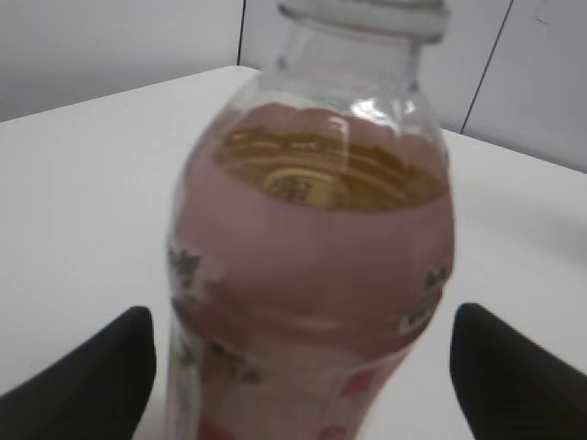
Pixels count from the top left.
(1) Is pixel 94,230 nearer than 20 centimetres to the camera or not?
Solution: Nope
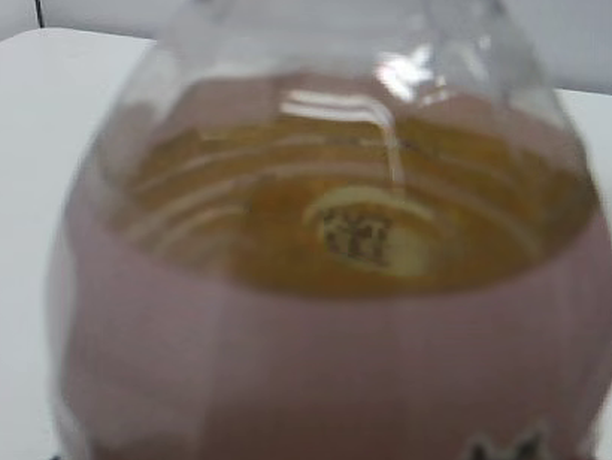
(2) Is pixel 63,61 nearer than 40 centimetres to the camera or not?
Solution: Nope
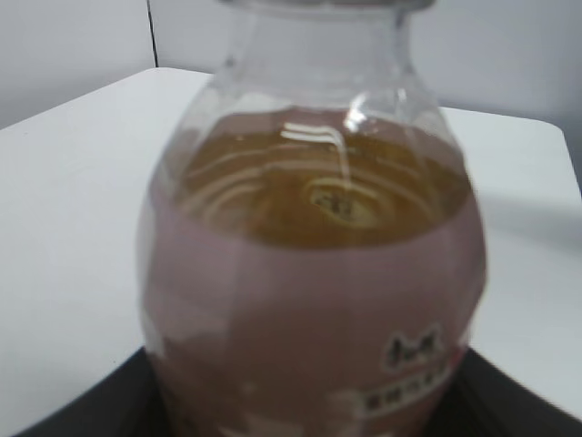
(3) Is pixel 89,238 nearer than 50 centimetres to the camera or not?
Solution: Yep
